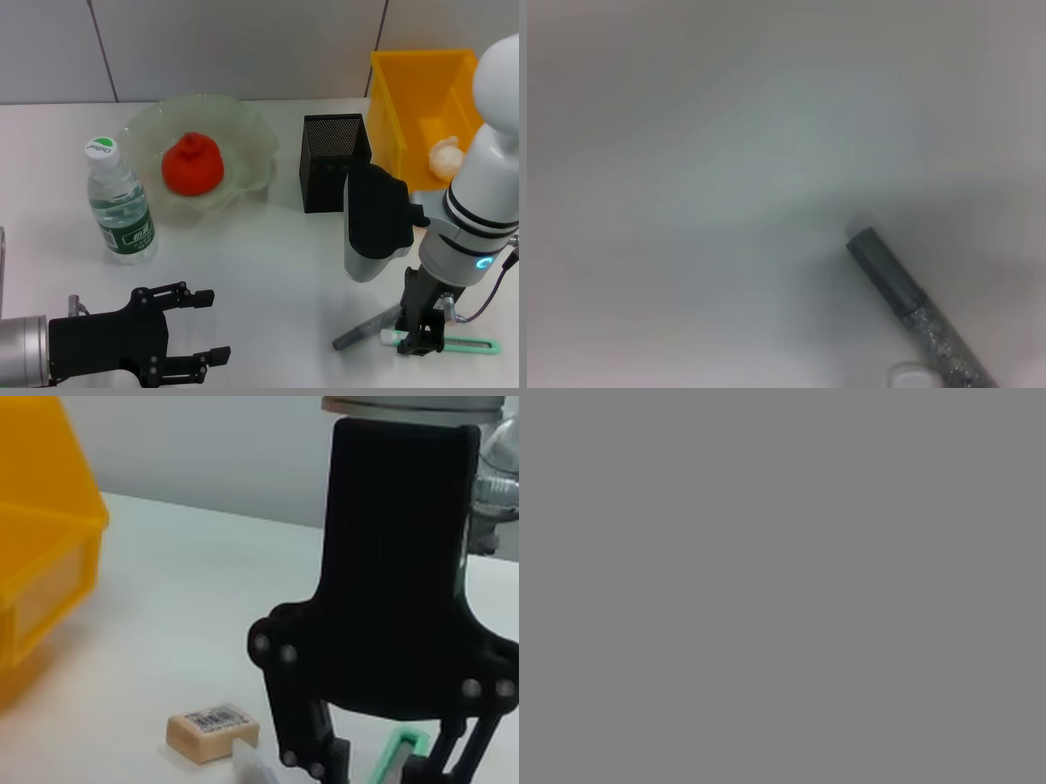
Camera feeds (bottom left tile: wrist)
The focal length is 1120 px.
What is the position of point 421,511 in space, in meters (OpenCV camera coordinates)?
(0.045, -0.022, 0.320)

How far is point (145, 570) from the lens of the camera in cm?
67.8

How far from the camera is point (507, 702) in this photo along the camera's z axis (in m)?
0.341

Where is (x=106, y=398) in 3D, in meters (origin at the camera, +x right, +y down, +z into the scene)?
(-0.118, -0.148, 0.854)

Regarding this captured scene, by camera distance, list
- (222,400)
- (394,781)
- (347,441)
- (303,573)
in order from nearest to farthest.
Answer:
(347,441) → (394,781) → (303,573) → (222,400)

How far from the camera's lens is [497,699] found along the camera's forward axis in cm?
34.0

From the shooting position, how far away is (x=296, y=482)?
864mm

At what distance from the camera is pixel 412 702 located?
0.339m

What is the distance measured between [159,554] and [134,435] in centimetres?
17.9

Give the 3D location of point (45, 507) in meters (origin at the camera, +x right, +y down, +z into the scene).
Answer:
(-0.105, -0.040, 0.546)

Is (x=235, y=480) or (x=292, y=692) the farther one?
(x=235, y=480)

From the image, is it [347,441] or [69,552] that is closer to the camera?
[347,441]

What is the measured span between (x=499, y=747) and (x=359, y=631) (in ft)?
0.646

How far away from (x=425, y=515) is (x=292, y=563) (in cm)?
41.3

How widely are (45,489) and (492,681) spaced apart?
278 mm

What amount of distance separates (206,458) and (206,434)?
19 mm

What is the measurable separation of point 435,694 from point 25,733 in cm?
19.2

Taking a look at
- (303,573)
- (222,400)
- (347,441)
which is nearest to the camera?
(347,441)

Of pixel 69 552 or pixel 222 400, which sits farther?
pixel 222 400

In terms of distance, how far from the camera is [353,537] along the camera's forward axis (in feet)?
1.071

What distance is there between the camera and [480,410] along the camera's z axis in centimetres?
30.8

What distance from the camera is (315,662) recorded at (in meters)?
0.345

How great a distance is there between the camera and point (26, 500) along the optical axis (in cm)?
54.6
